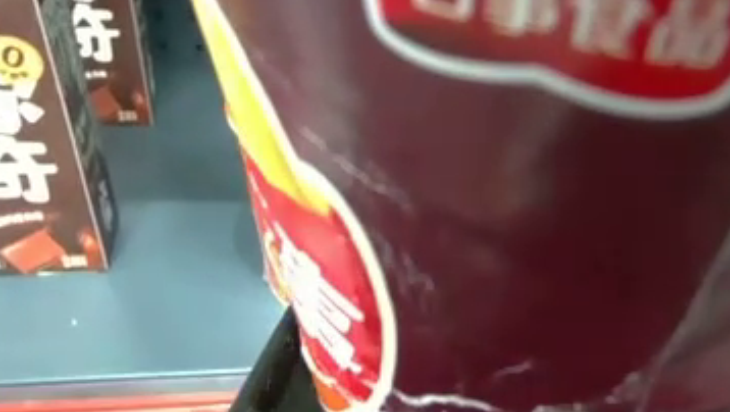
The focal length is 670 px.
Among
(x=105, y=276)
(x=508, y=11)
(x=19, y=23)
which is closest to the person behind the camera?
(x=508, y=11)

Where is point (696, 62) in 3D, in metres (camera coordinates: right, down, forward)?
(0.017, -0.007, 0.032)

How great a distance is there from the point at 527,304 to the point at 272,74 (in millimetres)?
22

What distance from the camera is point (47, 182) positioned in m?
0.315

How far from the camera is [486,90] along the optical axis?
35 mm

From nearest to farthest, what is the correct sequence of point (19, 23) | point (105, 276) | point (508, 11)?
point (508, 11) → point (19, 23) → point (105, 276)

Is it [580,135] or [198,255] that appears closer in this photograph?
[580,135]

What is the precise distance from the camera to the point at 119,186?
40.7 centimetres

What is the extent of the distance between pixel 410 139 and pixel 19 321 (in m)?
0.334

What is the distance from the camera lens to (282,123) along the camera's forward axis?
0.143ft

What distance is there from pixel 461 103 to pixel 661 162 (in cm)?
1.2

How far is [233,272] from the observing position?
1.175 feet

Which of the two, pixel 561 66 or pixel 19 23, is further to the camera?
pixel 19 23

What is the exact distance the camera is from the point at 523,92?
0.115 feet

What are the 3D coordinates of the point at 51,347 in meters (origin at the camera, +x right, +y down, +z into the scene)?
(-0.138, 0.064, 0.316)

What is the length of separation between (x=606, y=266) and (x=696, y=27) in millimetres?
15

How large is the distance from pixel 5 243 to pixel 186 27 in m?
0.224

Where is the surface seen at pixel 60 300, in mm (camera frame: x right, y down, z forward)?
(-143, 46, 338)

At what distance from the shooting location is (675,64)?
0.107 ft

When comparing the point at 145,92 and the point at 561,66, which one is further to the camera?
the point at 145,92

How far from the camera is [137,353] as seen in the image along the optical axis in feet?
1.037

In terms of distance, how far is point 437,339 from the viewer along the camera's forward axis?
49 mm
